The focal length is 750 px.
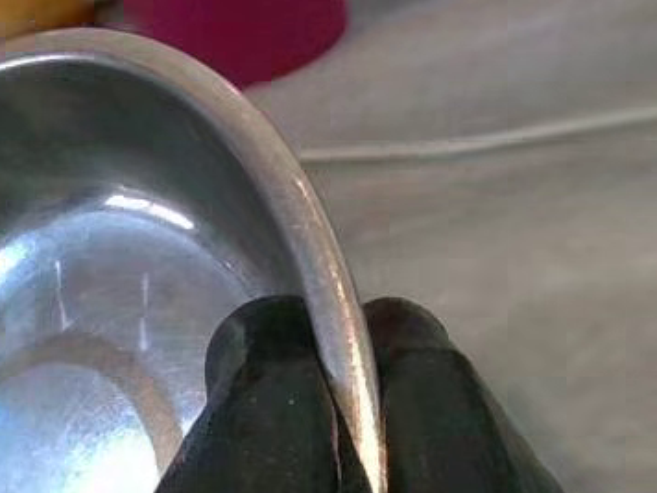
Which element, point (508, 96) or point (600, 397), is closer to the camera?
point (600, 397)

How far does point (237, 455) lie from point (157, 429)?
0.070m

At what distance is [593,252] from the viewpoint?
0.159m

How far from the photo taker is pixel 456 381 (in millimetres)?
71

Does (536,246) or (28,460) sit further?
(536,246)

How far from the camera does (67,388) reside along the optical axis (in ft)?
0.458

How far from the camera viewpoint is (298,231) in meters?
0.080

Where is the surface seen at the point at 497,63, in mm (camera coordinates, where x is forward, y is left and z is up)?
(223, -48, 53)

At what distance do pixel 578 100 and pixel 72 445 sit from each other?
150 millimetres

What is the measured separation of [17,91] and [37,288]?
0.044 metres

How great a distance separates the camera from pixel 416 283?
15.8 cm

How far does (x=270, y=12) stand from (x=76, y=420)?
0.519 feet

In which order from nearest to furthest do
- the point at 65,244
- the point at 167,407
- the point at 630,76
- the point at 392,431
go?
the point at 392,431
the point at 167,407
the point at 65,244
the point at 630,76

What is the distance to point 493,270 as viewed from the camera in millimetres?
161

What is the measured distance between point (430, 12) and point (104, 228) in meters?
0.153

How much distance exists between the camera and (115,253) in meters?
0.144

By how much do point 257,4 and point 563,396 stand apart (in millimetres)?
164

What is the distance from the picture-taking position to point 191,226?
13.7cm

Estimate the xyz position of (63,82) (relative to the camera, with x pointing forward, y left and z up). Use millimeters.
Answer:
(120, 43, 27)

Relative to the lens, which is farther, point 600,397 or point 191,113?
point 600,397

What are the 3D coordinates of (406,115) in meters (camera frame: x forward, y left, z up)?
(0.215, -0.022, 0.037)

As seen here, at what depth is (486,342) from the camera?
0.147 m

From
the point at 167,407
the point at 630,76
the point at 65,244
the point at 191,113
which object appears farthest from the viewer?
the point at 630,76
